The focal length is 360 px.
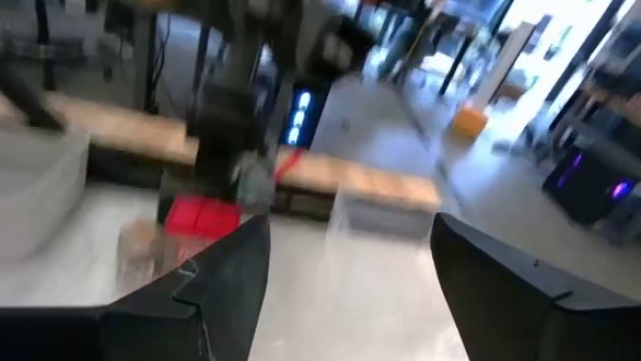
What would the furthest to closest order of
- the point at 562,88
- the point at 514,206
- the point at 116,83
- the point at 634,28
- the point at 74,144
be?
the point at 562,88 > the point at 634,28 > the point at 514,206 > the point at 116,83 > the point at 74,144

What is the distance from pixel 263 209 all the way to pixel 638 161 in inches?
130.20

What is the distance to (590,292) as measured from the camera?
6.1 cm

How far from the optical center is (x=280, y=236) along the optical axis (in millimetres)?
471

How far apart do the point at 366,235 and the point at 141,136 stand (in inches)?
14.99

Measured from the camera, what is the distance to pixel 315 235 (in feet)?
1.618

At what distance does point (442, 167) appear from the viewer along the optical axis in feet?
9.154

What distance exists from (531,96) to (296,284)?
13.502 feet

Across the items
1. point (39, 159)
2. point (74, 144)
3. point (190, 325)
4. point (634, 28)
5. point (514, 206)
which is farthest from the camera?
point (634, 28)

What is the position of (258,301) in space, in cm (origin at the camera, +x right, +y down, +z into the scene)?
(-1.6, 3.1, 9.2)

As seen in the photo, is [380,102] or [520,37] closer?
[520,37]

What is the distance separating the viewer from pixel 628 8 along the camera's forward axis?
3.153m

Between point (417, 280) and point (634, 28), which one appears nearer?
point (417, 280)

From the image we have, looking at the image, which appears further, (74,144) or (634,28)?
(634,28)

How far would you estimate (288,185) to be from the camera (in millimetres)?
533

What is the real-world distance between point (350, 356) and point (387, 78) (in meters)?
3.935

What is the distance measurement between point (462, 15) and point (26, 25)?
3.482 m

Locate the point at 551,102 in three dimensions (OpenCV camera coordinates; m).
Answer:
(2.376, -0.803, 3.586)

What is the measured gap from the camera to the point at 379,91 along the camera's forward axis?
388.2 cm

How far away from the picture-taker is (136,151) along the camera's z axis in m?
0.514

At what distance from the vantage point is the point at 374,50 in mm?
293

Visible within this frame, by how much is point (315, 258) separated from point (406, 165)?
7.352ft

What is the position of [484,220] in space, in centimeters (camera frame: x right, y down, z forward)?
(108.5, 26.4, 234.7)
